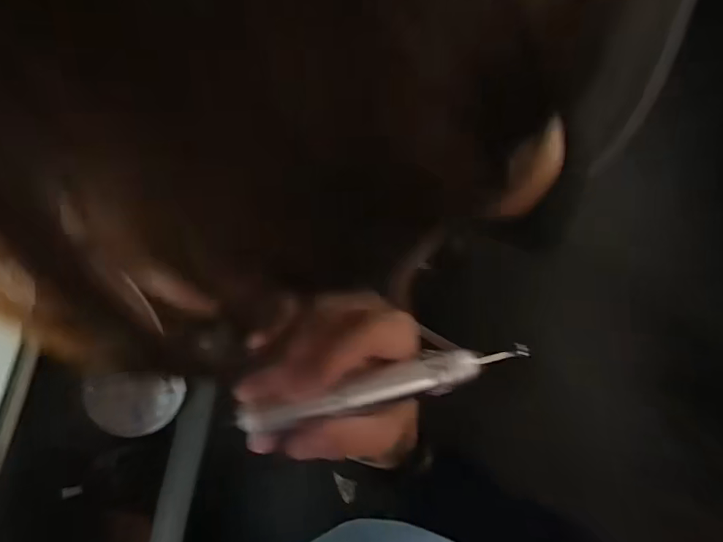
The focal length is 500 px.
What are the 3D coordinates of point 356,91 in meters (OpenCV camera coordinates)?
(-0.004, -0.109, 0.309)

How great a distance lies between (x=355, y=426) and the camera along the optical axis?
216 millimetres

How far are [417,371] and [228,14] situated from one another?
215 mm

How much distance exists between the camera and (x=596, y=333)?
131.0 centimetres

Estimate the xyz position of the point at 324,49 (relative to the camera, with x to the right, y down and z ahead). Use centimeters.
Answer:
(-2.2, -13.0, 29.6)

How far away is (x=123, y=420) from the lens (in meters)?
0.414

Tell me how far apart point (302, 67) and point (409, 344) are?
17.4 cm

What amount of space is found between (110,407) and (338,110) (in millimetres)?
308

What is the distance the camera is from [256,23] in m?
0.281

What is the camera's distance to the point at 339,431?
0.208 metres

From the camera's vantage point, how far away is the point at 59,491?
15.31 inches

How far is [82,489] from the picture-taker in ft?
1.295

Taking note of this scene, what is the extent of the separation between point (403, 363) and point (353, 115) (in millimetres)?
161

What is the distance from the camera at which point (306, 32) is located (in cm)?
29.1

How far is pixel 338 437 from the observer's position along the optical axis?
8.17 inches

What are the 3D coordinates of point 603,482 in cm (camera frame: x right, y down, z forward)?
(50.5, 44.3, 108.3)
